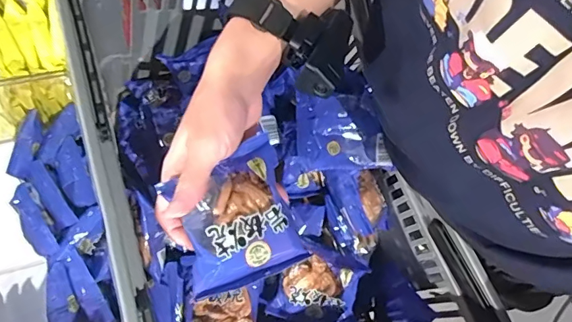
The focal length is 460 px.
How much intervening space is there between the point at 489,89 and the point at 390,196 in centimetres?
24.5

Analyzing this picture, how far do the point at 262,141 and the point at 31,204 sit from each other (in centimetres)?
33.8

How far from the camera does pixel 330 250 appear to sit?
465 mm

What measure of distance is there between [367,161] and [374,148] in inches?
0.60

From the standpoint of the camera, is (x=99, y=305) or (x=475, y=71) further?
(x=99, y=305)

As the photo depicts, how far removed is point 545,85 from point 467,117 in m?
0.06

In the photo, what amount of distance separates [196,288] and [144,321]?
6.37 inches

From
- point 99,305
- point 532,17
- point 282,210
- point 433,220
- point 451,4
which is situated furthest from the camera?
point 99,305

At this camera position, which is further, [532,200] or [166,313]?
[166,313]

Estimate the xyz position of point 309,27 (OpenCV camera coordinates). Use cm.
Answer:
(1.8, -10.2, 34.9)

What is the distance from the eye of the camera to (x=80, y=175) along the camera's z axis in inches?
21.55

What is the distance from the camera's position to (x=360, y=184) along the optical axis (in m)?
0.46

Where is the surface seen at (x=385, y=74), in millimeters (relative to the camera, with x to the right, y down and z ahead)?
(83, -72, 379)

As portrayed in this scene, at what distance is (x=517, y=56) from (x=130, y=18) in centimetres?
37.6

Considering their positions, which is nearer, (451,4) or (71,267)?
(451,4)

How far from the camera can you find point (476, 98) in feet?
0.90

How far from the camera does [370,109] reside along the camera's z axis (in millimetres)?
456

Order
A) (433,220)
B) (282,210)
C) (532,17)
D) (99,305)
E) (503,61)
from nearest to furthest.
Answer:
(532,17)
(503,61)
(282,210)
(433,220)
(99,305)

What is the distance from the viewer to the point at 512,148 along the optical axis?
25.1 cm

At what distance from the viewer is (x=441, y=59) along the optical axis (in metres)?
0.28

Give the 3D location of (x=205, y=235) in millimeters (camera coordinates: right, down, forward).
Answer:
(-55, 52, 315)

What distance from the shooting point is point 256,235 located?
1.054ft

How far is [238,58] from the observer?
33.9cm
